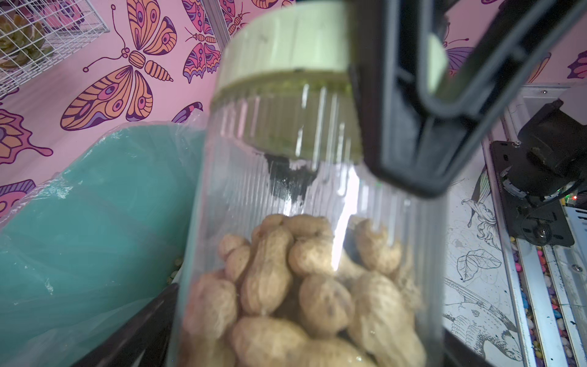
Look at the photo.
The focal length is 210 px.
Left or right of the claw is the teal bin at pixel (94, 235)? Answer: left
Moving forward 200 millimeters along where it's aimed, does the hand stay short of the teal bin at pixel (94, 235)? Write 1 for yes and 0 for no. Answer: 0
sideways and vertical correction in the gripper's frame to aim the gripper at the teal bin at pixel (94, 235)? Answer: left by 225 millimeters / down by 78 millimeters
